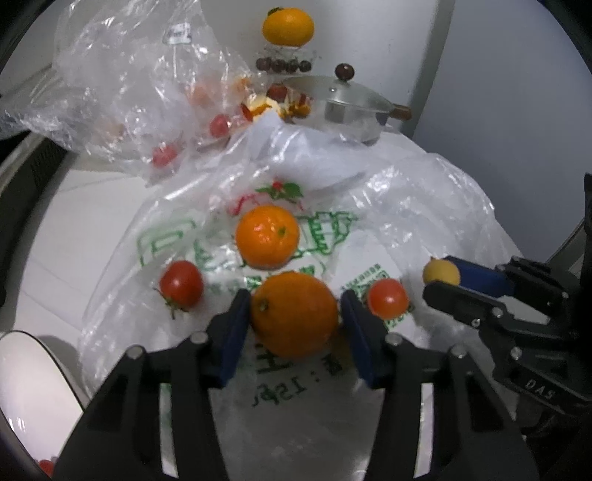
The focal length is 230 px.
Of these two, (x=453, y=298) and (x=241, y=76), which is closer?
(x=453, y=298)

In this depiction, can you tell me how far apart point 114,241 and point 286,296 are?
15.6cm

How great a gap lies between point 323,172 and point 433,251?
0.118m

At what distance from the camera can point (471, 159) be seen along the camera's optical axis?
14.71 inches

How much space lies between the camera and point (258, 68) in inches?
13.28

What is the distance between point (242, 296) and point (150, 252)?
0.059 m

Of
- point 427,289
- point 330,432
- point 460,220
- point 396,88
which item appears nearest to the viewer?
point 330,432

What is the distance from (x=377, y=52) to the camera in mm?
461

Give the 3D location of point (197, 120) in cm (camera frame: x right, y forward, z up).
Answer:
(-10.1, 19.6, 12.3)

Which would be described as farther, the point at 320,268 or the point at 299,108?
the point at 299,108

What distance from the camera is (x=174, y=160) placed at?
0.645 feet

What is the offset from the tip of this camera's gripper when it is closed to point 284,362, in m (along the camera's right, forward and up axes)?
(-0.006, -0.016, -0.035)

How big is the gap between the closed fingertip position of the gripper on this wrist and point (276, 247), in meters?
0.032

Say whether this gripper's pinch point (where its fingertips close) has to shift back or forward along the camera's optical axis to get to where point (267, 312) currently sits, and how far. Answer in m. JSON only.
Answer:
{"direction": "back", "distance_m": 0.033}

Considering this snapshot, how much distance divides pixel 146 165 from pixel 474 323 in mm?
299

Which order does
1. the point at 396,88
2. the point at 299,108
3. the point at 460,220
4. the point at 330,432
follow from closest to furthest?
the point at 330,432
the point at 460,220
the point at 299,108
the point at 396,88

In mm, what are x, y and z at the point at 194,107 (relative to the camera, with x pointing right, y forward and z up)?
(-102, 185, 133)

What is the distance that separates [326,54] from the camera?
0.435 m

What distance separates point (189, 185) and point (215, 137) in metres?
0.144

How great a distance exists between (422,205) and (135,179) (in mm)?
283

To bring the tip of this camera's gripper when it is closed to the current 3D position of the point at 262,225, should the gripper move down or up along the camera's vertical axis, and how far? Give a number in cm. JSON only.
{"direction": "up", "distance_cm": 4.3}

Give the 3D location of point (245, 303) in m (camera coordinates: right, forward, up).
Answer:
(-0.024, 0.103, -0.031)

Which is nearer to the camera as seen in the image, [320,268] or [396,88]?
[320,268]

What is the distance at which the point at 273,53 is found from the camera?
321 mm

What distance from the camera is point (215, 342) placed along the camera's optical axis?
0.250 ft

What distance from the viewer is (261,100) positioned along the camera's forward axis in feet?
1.024

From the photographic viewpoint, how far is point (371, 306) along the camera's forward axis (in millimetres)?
129
